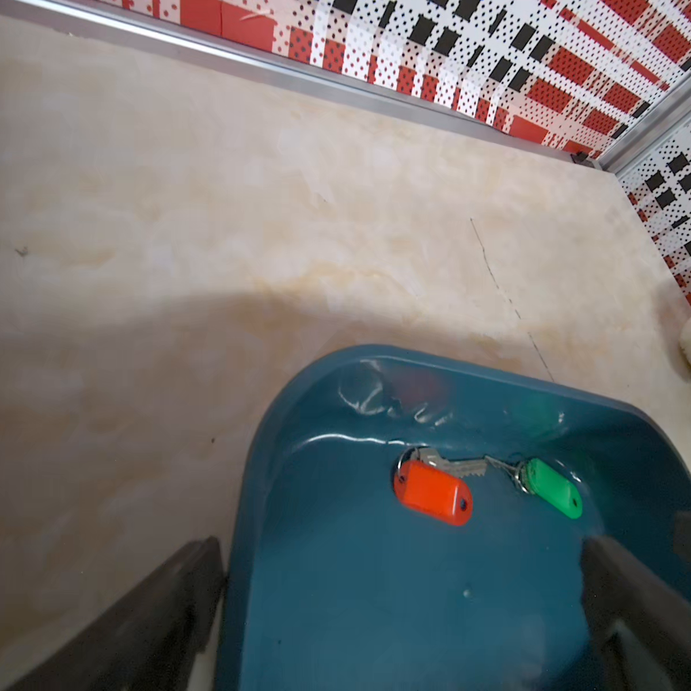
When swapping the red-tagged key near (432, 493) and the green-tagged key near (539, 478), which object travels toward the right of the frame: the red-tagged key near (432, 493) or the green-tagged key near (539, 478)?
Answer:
the red-tagged key
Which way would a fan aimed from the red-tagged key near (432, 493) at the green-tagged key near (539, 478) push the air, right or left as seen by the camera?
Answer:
right
